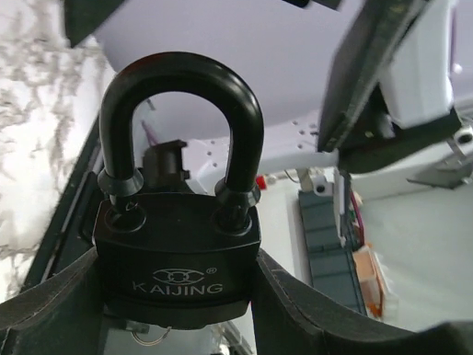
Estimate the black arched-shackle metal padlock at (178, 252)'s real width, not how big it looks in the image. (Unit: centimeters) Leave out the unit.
4.6
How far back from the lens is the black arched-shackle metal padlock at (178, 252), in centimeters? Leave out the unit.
10.8
